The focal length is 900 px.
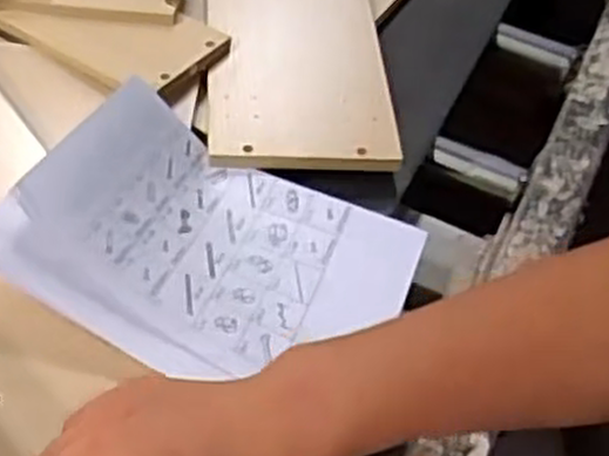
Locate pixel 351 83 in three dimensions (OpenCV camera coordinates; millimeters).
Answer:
(40, -132, 811)

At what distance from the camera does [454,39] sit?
91.3cm

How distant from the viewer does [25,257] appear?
57.9cm

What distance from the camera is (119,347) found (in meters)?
0.588

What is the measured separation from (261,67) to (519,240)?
0.266 m

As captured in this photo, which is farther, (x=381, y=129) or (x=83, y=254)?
(x=381, y=129)

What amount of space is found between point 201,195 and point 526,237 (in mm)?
275

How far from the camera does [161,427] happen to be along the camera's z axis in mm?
348

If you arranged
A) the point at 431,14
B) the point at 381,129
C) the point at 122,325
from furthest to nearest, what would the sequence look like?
the point at 431,14
the point at 381,129
the point at 122,325

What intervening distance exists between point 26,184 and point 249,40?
29.6 cm

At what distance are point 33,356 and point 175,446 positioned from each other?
0.915ft

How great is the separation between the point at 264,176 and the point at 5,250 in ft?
0.761

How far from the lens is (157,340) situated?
0.595 meters

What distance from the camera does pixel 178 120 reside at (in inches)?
29.24

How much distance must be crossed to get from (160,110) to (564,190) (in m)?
0.359

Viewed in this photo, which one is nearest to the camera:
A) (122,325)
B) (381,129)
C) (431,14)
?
(122,325)

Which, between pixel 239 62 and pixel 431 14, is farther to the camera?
pixel 431 14

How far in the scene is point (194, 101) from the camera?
30.33 inches

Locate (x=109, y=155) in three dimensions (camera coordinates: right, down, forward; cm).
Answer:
(-14.9, -5.6, 66.7)

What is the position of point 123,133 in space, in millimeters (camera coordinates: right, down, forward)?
(-143, -75, 691)

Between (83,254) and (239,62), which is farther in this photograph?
(239,62)

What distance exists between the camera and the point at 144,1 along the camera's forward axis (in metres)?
0.809

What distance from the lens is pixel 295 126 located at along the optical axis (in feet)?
2.488
